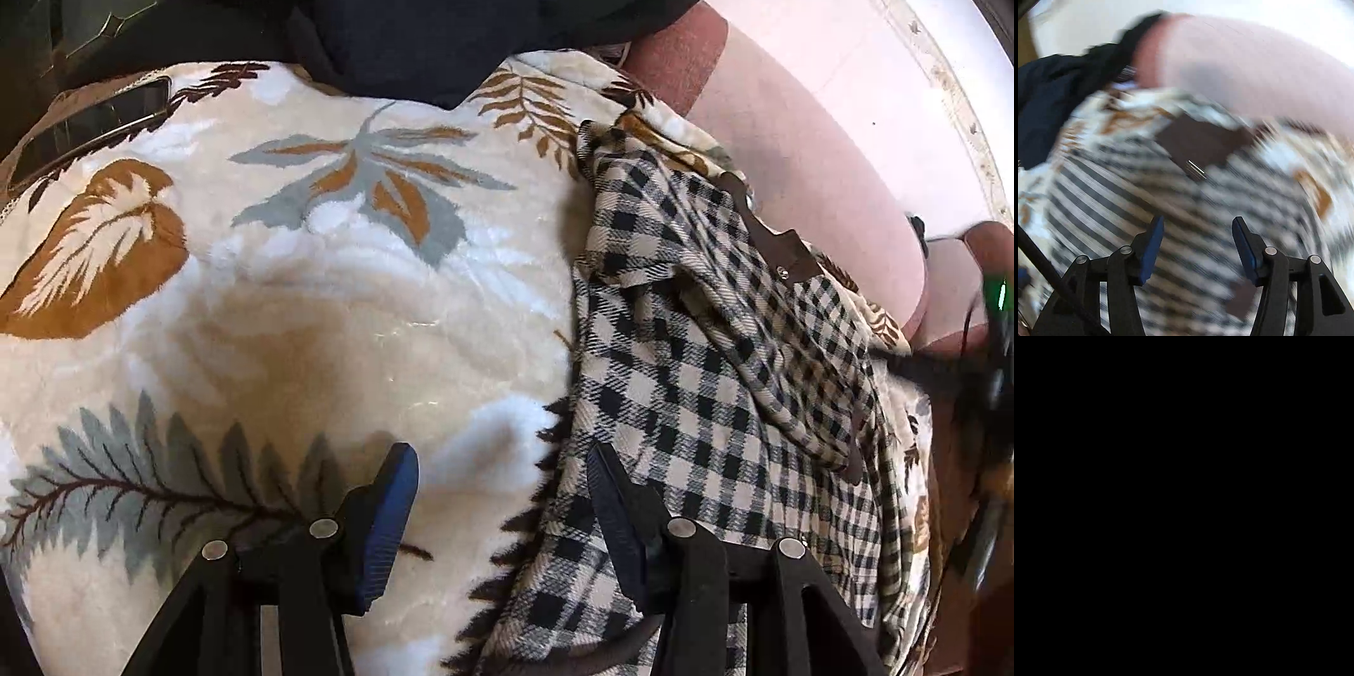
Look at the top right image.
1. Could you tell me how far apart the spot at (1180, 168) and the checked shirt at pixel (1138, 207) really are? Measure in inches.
Best guess: 3.4 in.
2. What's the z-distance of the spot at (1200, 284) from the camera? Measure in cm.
The camera is 15.8 cm from the spot at (1200, 284).
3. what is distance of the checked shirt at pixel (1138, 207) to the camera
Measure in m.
Approximately 0.209 m.
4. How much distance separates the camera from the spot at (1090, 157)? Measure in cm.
Somewhere near 25.1 cm.
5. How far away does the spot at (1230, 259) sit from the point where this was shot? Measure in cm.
About 17.4 cm from the camera.
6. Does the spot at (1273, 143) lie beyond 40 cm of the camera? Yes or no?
no
